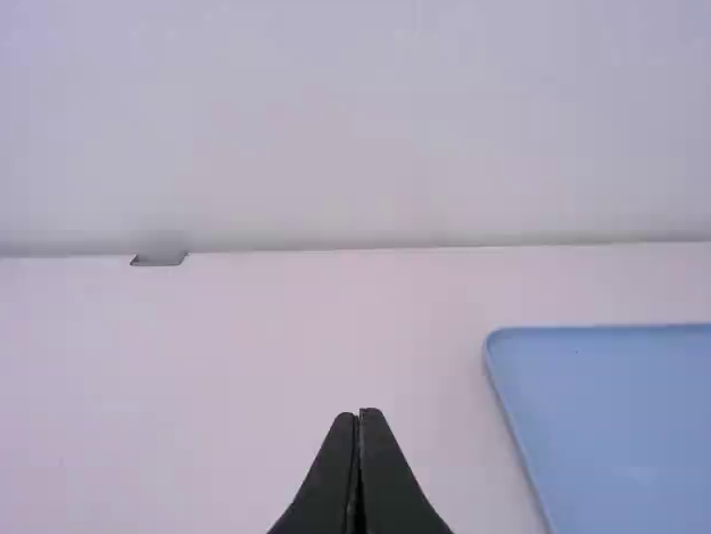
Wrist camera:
Which of pixel (x=85, y=421) or pixel (x=654, y=200) is the shorter distance from the camera?
[A] pixel (x=654, y=200)
[B] pixel (x=85, y=421)
B
In this picture, how far from the camera is the blue tray at pixel (x=618, y=426)?
[A] 0.52 m
[B] 0.33 m
B
Estimate the distance from the camera to pixel (x=423, y=109).
[A] 0.52 m
[B] 0.95 m
A
What's the depth to pixel (x=89, y=326)?
[A] 0.82 m
[B] 0.45 m
[C] 1.50 m
[D] 0.24 m
B
Can you tell how far pixel (x=531, y=117) is from the camera?
[A] 1.10 m
[B] 0.76 m
[C] 1.59 m
[D] 0.52 m
D
Tell me which of pixel (x=261, y=280) and pixel (x=613, y=345) is more distant from the lens.
[A] pixel (x=261, y=280)
[B] pixel (x=613, y=345)
A
